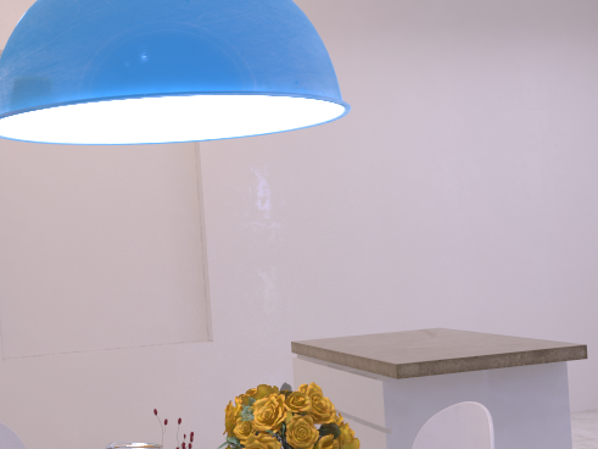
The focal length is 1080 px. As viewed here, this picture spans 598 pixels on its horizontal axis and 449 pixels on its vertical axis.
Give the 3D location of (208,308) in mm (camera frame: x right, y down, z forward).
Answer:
(-553, 514, 6629)

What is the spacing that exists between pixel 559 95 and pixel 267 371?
2.72 m

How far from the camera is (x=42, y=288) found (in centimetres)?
643

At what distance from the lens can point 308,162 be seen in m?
6.78

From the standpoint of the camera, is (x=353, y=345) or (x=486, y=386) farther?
(x=353, y=345)

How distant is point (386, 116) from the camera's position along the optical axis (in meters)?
6.94

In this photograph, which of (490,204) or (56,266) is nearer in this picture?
(56,266)

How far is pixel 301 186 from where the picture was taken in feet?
22.2

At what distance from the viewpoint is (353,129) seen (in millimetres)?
6875

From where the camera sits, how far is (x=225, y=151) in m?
6.63

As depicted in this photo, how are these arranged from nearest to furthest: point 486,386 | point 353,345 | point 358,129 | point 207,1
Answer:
point 207,1 < point 486,386 < point 353,345 < point 358,129

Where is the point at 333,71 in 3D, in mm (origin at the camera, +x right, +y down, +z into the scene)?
(52, -231, 1645)

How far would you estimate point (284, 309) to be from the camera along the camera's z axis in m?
6.69

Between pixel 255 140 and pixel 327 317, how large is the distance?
1.19 metres

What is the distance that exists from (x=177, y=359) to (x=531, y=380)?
132 inches

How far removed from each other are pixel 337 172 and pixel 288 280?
2.46 feet

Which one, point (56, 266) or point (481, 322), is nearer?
point (56, 266)

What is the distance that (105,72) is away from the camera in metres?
1.44

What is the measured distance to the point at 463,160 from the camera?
7.08m

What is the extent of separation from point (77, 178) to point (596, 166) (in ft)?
11.3

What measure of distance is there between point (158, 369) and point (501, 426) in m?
3.35

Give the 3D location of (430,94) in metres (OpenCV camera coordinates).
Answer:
(0.85, -0.84, 7.03)

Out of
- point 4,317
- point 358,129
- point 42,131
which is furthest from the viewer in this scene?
point 358,129
